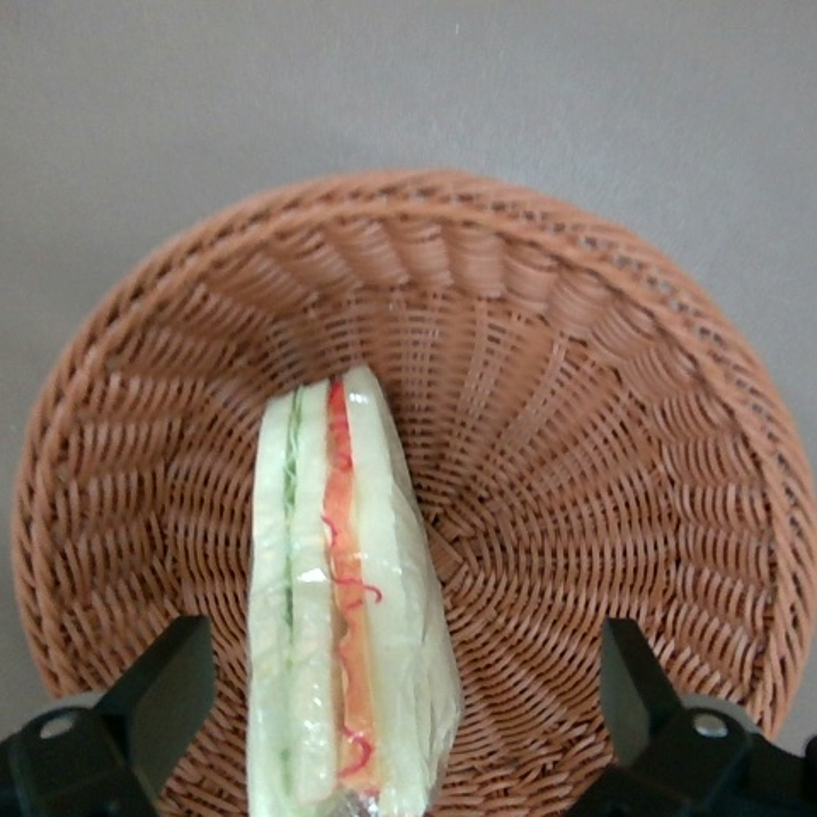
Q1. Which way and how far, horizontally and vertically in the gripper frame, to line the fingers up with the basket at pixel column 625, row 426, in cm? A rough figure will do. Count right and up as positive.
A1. (8, 3)

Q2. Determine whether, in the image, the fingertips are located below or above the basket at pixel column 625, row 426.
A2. below

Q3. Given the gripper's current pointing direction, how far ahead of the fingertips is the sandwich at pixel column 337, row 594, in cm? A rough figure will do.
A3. 4

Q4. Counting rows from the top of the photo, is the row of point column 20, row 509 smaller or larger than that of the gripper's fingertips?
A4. smaller

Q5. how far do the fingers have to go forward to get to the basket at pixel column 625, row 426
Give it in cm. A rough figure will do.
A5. 11

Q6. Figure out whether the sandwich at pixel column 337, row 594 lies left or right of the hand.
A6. left

